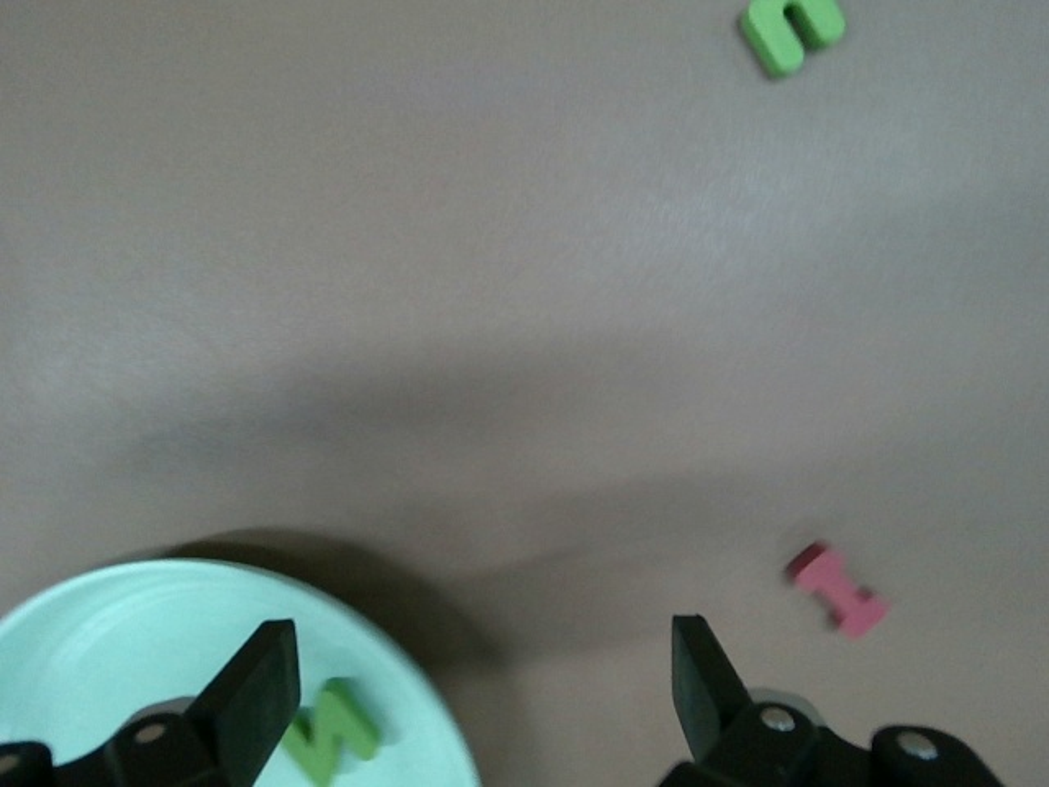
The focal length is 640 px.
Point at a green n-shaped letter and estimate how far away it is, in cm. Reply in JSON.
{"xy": [781, 28], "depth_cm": 19.1}
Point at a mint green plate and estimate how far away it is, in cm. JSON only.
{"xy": [128, 638], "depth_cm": 23.3}
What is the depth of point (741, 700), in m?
0.11
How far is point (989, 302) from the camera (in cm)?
20.6
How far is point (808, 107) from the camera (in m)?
0.20
